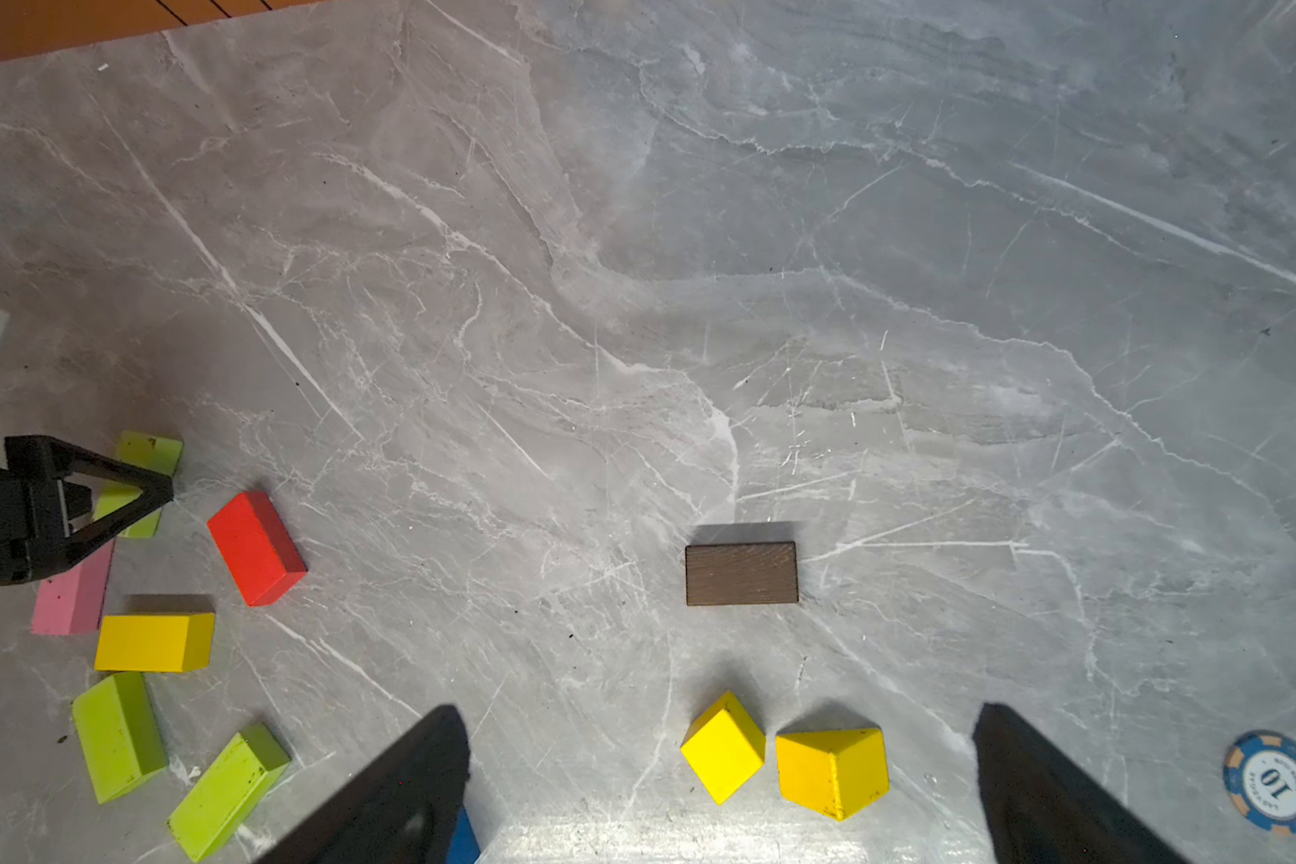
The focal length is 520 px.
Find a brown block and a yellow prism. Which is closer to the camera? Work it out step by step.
Brown block: pixel (740, 574), depth ≈ 27.5 cm
Yellow prism: pixel (833, 772), depth ≈ 24.3 cm
Depths: 24.3 < 27.5
Closer: yellow prism
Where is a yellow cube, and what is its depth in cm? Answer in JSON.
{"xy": [723, 749], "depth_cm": 24.8}
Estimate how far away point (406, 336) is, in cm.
33.8
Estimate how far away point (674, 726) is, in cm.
28.1
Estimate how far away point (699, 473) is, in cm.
30.2
